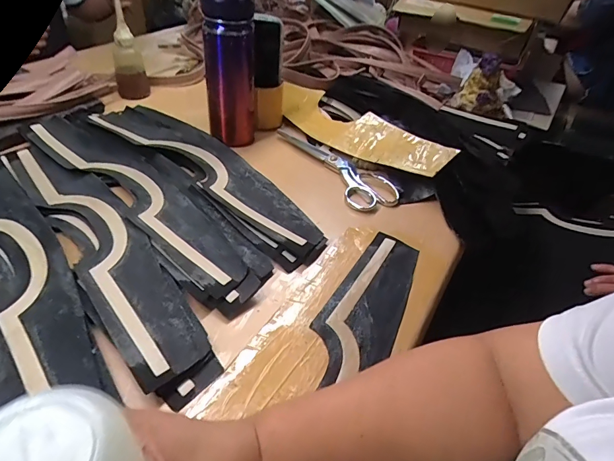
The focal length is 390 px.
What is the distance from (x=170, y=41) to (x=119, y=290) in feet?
2.90

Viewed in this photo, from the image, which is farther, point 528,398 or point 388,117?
point 388,117

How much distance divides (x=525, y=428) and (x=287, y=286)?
0.828 ft

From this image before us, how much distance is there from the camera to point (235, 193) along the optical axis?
0.53 meters

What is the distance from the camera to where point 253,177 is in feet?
1.84

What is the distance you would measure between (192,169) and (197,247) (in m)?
0.16

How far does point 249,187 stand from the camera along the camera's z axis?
1.778ft

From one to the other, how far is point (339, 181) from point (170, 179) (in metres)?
0.24

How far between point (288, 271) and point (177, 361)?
157 mm

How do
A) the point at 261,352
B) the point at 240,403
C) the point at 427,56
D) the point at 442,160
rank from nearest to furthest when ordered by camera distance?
1. the point at 240,403
2. the point at 261,352
3. the point at 442,160
4. the point at 427,56

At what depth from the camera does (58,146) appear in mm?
570

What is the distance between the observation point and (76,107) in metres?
0.66

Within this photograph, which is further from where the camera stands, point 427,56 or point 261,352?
point 427,56

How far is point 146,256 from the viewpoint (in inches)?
16.87

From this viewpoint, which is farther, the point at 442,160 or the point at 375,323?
the point at 442,160

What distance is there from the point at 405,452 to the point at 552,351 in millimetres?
106

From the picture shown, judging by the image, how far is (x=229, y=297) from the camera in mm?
403

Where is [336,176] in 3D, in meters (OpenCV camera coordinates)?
(0.044, -0.082, 0.592)

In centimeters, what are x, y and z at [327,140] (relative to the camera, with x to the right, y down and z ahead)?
(3.2, -14.5, 63.6)

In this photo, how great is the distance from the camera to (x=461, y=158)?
1.795 feet

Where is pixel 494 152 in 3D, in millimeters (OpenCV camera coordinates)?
(318, -131, 668)

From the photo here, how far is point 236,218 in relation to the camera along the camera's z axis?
1.600 ft

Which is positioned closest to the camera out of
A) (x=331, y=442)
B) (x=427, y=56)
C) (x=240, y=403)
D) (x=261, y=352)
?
(x=331, y=442)
